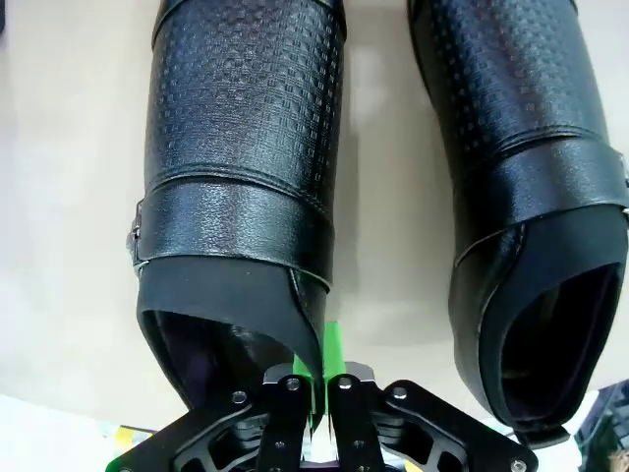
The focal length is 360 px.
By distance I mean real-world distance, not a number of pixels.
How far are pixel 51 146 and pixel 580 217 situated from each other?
0.262m

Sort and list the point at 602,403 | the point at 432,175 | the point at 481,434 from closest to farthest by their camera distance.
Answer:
1. the point at 481,434
2. the point at 432,175
3. the point at 602,403

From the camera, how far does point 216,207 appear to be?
3.63 inches

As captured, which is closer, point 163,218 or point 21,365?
point 163,218

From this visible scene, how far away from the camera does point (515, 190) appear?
95 mm

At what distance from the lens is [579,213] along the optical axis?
81mm

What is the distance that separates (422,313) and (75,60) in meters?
0.257

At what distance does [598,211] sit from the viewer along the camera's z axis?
3.14 inches

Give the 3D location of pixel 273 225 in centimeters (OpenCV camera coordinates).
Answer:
(-1.1, -0.4, 9.5)

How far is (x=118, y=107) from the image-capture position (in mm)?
164

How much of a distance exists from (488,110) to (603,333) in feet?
0.355

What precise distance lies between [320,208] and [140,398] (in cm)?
27.5

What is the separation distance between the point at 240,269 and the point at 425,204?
0.394 ft

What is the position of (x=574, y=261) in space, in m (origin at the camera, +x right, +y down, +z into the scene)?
(0.074, 0.005, 0.082)

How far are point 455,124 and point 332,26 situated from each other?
0.191 ft

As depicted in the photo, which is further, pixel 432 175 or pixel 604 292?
pixel 432 175

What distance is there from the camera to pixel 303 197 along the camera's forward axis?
103mm

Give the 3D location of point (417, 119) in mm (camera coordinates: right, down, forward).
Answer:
(49, -59, 161)

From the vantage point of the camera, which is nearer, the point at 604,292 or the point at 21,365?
the point at 604,292

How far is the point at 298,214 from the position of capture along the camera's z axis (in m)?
0.101

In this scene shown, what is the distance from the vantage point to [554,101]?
3.44 inches

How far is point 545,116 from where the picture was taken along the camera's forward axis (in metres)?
0.088

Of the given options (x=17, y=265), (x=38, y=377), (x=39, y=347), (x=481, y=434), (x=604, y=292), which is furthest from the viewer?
(x=38, y=377)
